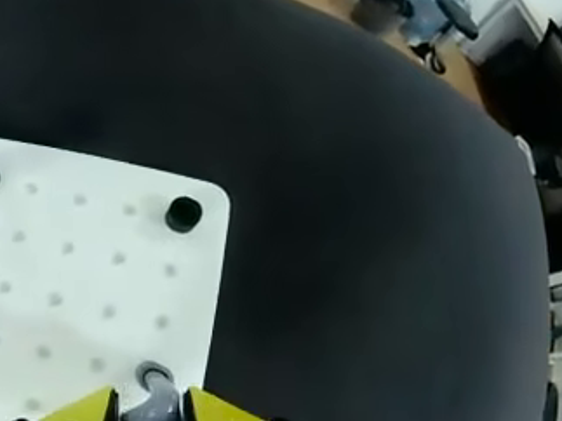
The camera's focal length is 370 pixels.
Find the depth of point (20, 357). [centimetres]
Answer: 9.6 centimetres
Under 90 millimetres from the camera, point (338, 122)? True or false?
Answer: False
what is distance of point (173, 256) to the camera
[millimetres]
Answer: 136 millimetres
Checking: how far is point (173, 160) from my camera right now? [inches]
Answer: 6.2 inches
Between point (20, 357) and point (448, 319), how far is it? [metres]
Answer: 0.229 metres
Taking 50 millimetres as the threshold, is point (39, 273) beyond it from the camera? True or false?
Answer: True
